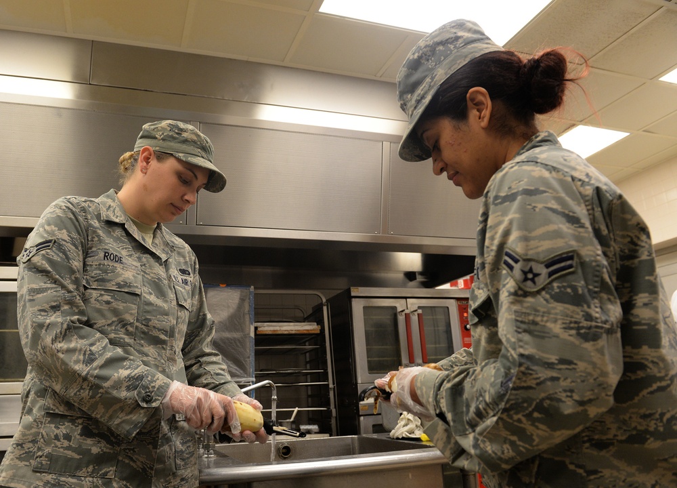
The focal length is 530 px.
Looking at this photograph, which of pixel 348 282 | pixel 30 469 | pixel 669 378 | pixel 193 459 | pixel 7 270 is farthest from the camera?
pixel 348 282

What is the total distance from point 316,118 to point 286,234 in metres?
0.82

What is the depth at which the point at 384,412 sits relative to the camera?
2.97 metres

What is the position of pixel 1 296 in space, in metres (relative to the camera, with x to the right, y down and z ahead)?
(-1.56, 0.24, 2.46)

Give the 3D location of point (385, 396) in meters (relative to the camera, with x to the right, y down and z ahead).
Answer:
(0.11, 0.35, 1.21)

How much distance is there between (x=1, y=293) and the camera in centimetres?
245

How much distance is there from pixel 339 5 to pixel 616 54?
6.20 ft

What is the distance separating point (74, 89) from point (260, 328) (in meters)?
1.63

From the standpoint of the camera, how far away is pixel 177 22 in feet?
9.12

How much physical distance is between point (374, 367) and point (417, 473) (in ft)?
4.11

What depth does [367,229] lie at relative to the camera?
306 centimetres

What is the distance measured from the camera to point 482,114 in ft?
3.25

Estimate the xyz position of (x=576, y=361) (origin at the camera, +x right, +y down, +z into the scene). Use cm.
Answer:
(31, 15, 69)

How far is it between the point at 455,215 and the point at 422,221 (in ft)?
0.77

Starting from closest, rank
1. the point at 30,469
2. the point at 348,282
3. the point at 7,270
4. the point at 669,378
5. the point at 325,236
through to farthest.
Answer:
the point at 669,378 → the point at 30,469 → the point at 7,270 → the point at 325,236 → the point at 348,282

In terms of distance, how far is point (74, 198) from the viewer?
1571 mm

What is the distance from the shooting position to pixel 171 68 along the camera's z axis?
9.87ft

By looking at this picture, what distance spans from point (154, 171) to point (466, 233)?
206 cm

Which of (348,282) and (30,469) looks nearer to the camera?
(30,469)

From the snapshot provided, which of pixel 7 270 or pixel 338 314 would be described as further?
pixel 338 314

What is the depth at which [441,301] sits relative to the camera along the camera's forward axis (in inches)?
134

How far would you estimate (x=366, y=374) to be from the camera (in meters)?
3.06
